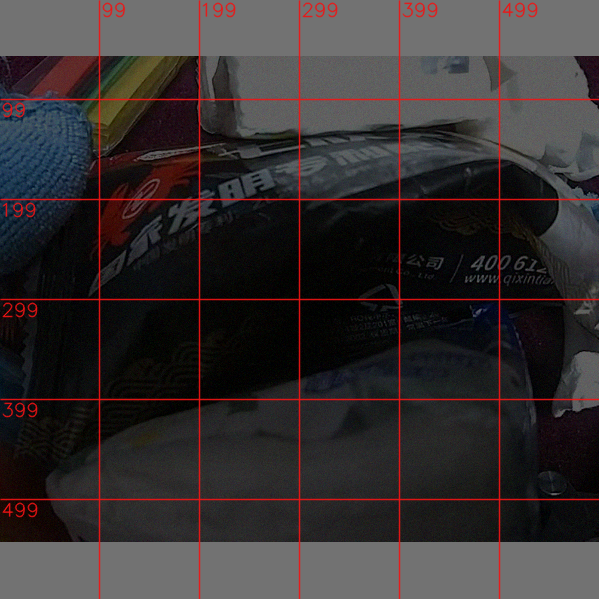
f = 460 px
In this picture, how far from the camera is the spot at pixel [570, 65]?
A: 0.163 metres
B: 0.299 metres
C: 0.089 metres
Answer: C: 0.089 metres
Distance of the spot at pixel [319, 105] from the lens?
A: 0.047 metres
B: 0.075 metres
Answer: B: 0.075 metres
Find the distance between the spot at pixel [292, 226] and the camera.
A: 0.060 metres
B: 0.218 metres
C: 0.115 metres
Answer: A: 0.060 metres
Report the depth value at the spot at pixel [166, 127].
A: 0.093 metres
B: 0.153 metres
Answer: B: 0.153 metres
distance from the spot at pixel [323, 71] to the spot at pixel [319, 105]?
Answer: 0.006 metres.
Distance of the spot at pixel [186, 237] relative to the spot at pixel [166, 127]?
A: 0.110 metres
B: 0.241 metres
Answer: A: 0.110 metres
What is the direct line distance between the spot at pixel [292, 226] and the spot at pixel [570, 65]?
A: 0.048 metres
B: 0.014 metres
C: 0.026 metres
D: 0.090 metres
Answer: D: 0.090 metres
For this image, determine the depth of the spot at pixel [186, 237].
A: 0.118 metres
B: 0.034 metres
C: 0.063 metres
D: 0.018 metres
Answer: C: 0.063 metres
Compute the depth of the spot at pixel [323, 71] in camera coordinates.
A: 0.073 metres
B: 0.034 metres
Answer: A: 0.073 metres
